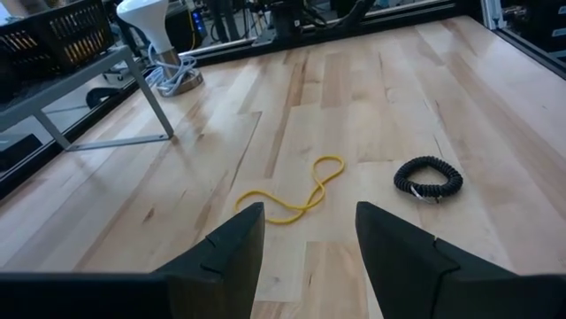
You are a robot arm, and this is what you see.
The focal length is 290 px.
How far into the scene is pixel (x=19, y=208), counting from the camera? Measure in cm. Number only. 37.5
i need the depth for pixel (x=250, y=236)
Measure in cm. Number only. 8.0
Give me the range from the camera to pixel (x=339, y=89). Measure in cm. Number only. 43.2
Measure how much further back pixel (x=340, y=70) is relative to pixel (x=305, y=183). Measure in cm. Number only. 20.1
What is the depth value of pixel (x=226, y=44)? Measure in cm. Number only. 73.2
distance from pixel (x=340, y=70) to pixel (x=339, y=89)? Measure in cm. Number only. 7.1
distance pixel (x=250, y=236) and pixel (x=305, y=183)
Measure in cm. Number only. 20.6
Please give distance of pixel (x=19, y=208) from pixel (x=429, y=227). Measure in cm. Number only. 48.7
